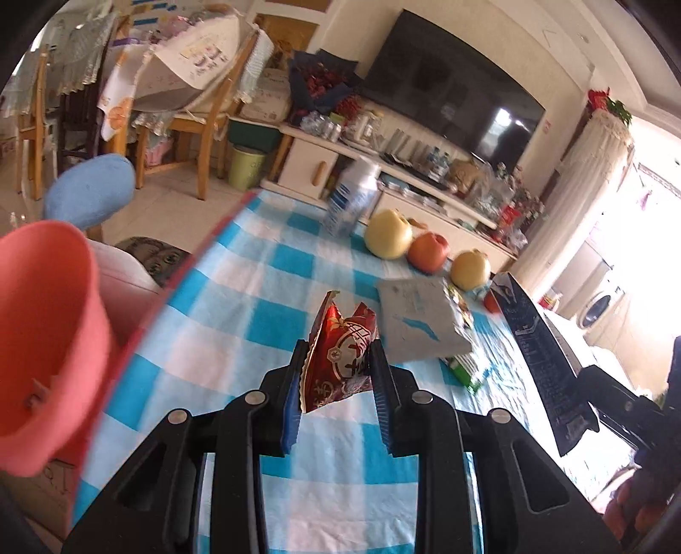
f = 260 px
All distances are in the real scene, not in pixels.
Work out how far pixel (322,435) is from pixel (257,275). about 18.4 cm
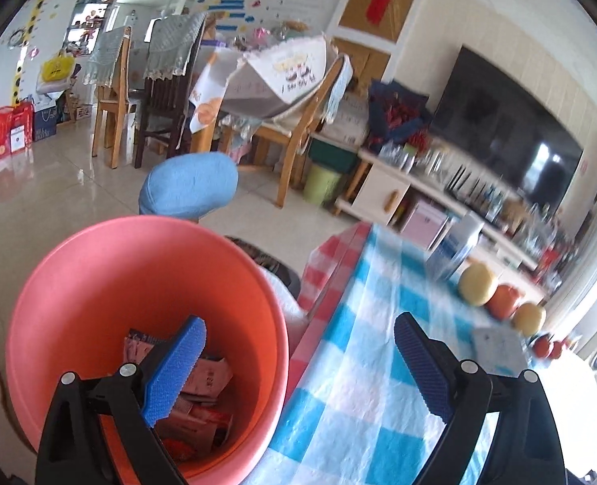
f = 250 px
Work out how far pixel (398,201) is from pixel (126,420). about 144.3 cm
